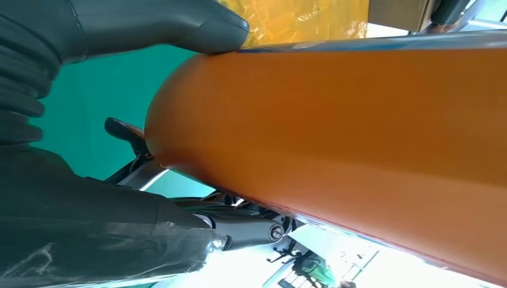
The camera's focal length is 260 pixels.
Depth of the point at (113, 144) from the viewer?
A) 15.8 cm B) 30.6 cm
B
